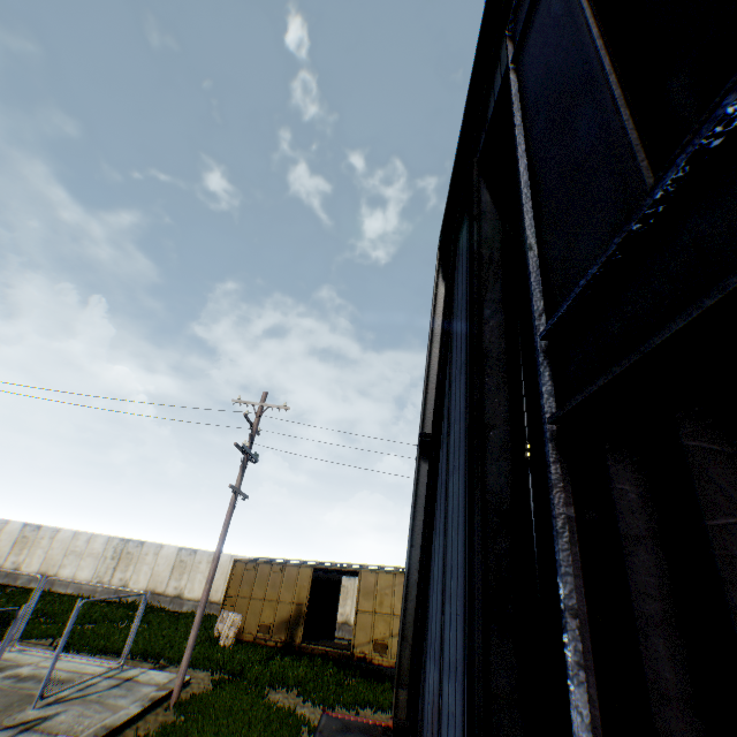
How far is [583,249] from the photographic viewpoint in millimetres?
2506

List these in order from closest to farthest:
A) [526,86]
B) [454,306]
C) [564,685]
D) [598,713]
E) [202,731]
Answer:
1. [598,713]
2. [564,685]
3. [526,86]
4. [454,306]
5. [202,731]

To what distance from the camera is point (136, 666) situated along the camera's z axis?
1301 cm

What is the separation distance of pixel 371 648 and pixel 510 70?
19.0m

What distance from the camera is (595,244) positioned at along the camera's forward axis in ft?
7.73

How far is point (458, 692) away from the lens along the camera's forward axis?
432 cm

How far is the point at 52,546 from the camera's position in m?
25.1

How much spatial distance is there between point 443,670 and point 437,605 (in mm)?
958

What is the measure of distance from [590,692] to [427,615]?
5.45 metres

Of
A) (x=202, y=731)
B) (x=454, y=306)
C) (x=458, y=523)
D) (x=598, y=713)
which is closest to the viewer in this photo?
(x=598, y=713)

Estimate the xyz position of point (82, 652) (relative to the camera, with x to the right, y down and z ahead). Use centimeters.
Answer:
(-1055, 1047, 1359)

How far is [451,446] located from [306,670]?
13.1 metres

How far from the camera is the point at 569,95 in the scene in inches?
121

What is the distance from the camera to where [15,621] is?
307 inches

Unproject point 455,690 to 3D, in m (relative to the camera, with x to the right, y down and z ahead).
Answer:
(1.05, 3.89, 4.45)

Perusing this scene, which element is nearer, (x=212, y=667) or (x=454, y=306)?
(x=454, y=306)

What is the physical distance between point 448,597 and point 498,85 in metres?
8.60

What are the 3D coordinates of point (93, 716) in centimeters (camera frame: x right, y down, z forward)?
(-645, 818, 865)

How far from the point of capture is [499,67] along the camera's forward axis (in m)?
6.77

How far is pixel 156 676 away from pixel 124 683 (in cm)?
115

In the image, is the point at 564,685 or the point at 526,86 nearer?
the point at 564,685

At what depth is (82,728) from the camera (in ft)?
26.5

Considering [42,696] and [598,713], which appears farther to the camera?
[42,696]
